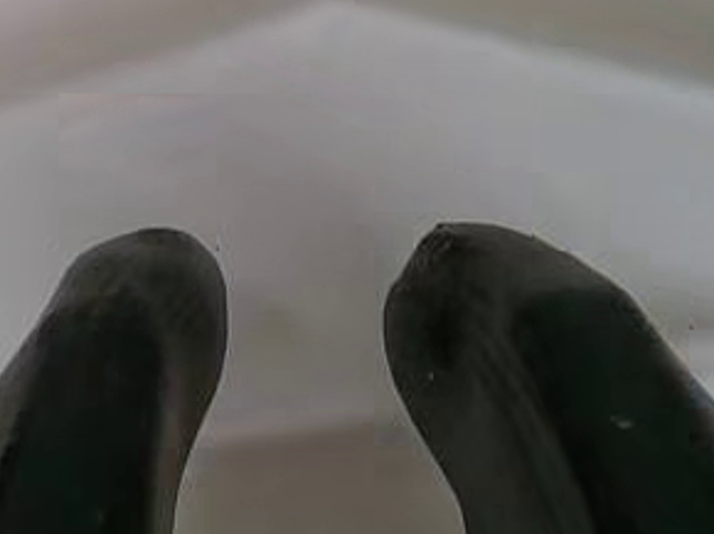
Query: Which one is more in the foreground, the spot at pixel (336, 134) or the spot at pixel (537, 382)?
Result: The spot at pixel (537, 382)
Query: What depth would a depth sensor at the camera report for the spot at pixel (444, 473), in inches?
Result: Around 3.7 inches
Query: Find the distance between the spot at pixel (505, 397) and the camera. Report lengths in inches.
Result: Around 2.9 inches
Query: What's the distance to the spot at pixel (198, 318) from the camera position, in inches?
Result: Around 3.4 inches
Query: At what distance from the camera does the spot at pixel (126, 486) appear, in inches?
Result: Around 2.5 inches
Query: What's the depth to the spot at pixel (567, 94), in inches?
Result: Around 5.2 inches
